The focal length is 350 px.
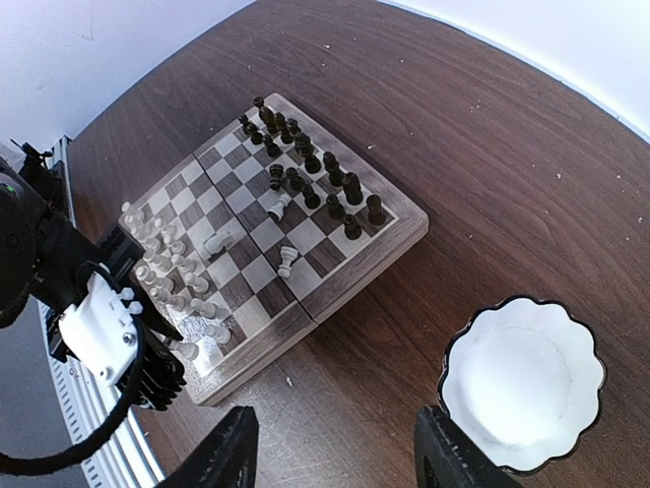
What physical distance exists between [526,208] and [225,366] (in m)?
0.34

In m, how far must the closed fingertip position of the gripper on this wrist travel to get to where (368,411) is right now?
0.21

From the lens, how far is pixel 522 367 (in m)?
0.25

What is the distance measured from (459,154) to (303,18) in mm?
454

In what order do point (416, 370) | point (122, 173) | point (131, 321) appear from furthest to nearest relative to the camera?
point (122, 173) > point (416, 370) > point (131, 321)

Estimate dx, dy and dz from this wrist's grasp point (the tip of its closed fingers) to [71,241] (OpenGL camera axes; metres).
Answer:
(-0.167, 0.055, -0.086)

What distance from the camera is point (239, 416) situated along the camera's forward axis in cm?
8.5

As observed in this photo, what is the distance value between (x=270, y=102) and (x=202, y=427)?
1.334ft

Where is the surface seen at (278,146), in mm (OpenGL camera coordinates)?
(-61, 111, -392)

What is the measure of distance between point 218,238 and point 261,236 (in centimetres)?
4.4

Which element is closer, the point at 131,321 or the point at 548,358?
the point at 131,321

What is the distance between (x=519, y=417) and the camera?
0.762ft

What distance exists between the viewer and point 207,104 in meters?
0.52

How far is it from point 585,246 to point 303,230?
0.29 metres

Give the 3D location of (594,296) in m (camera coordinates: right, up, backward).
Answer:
(0.256, -0.053, -0.263)

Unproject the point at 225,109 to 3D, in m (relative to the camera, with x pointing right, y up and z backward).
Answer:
(-0.164, 0.208, -0.500)

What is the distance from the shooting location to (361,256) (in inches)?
12.29

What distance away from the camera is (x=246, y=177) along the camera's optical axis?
0.39 meters

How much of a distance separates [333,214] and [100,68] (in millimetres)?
715

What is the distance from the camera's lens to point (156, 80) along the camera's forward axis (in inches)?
24.53

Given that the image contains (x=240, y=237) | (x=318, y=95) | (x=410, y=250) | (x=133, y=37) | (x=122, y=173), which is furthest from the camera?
(x=133, y=37)

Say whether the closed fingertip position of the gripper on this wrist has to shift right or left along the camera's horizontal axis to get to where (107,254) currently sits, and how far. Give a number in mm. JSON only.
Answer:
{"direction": "left", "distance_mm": 157}

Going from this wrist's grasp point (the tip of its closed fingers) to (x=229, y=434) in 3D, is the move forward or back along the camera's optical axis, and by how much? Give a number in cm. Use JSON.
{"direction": "back", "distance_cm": 1.7}

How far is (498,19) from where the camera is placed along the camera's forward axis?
16.56 inches

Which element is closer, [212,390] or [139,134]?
[212,390]

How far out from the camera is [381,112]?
41.9cm

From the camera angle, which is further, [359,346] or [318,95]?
[318,95]
